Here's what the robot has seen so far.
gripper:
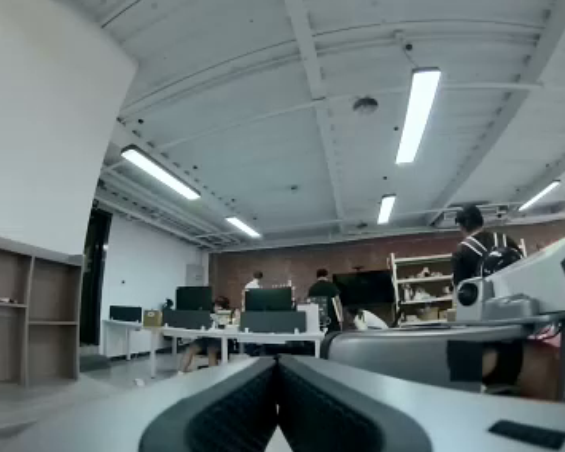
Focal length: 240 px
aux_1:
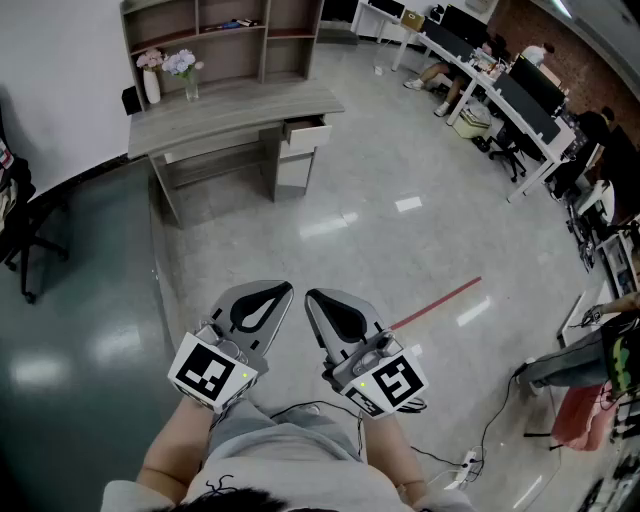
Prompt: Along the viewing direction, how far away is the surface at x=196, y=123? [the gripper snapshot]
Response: 2.32 metres or so.

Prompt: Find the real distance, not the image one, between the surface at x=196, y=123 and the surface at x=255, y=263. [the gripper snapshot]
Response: Close to 3.43 metres.

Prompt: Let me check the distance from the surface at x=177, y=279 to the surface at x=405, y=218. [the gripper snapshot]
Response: 5.10 metres or so.

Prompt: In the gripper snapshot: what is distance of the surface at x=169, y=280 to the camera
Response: Its depth is about 4.77 metres.

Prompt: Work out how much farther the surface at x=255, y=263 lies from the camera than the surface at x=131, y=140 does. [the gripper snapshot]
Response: by 2.83 metres

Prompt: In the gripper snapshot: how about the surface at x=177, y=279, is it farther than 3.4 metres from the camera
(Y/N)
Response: Y

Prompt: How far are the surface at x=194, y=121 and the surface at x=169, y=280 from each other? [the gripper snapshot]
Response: 3.68 metres or so.

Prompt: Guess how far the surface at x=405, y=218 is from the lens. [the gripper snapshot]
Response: The depth is 4.77 metres.

